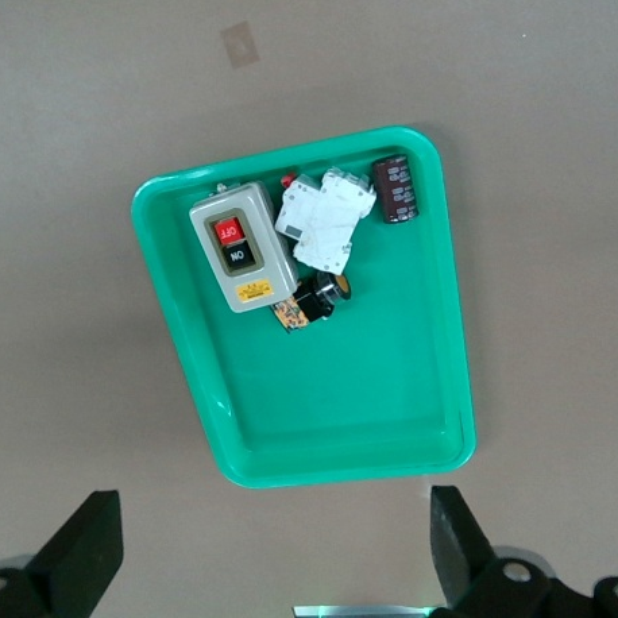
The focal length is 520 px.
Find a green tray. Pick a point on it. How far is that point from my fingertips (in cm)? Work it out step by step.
Where the fingertips would meet: pixel (279, 497), depth ≈ 16.4 cm
Green tray: pixel (354, 396), depth ≈ 52.4 cm
Forward = object depth − fingertip depth = 52.4 − 16.4 = 36.0 cm
Right of the fingertips ≈ 5.3 cm
Down from the fingertips ≈ 3.4 cm
Distance = √(forward² + right² + down²) = √(36.0² + 5.3² + 3.4²) = 36.5 cm
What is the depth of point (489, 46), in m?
0.390
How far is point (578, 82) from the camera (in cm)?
39.1
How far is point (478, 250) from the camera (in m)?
0.451
